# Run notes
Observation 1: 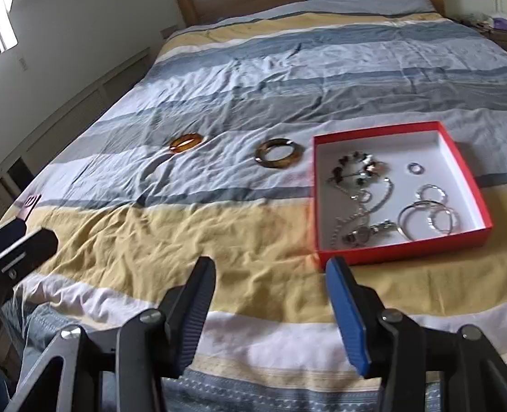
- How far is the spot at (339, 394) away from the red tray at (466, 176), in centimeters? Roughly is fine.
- roughly 29 centimeters
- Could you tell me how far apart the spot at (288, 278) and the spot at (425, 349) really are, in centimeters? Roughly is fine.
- roughly 24 centimeters
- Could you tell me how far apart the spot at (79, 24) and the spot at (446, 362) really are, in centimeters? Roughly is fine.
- roughly 214 centimeters
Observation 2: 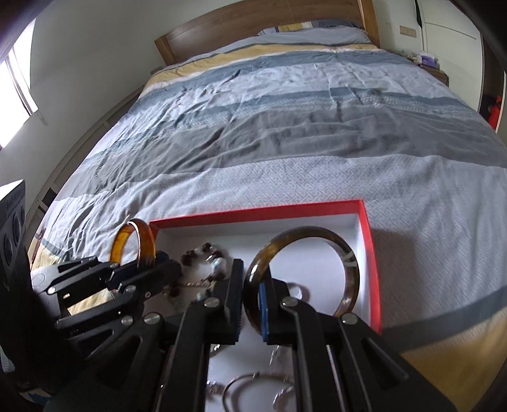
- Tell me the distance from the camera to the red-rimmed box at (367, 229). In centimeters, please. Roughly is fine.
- roughly 11 centimeters
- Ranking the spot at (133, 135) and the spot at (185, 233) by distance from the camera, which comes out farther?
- the spot at (133, 135)
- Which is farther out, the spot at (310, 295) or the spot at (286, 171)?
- the spot at (286, 171)
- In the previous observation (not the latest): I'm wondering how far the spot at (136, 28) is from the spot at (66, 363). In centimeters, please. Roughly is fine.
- roughly 248 centimeters
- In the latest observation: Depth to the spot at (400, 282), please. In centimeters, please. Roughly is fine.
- roughly 11 centimeters
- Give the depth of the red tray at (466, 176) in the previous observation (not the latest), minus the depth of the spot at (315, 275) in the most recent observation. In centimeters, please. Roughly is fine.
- 13 centimeters
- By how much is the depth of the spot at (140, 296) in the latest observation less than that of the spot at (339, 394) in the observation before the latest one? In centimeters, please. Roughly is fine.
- 9 centimeters
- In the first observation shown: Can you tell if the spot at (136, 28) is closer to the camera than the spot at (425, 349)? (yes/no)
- no
